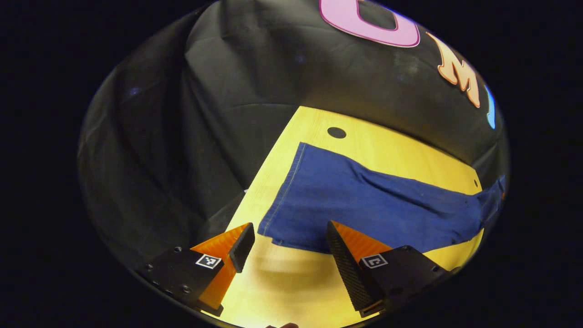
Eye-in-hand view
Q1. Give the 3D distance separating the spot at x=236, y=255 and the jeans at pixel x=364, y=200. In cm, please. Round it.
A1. 22 cm

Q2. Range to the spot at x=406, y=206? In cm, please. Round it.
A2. 21 cm

